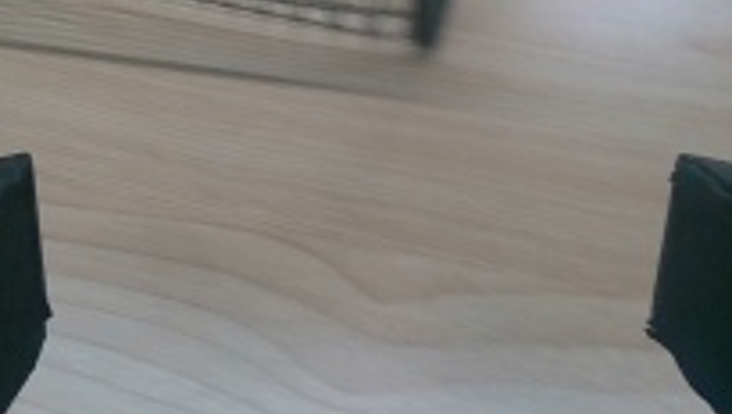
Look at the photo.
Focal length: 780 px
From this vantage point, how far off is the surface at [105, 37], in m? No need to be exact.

0.26 metres

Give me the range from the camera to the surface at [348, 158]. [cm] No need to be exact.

22 centimetres

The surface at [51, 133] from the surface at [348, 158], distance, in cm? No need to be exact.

10 centimetres

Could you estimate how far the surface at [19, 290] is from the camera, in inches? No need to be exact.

3 inches

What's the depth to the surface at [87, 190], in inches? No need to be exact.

9 inches

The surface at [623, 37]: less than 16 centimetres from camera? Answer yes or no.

no

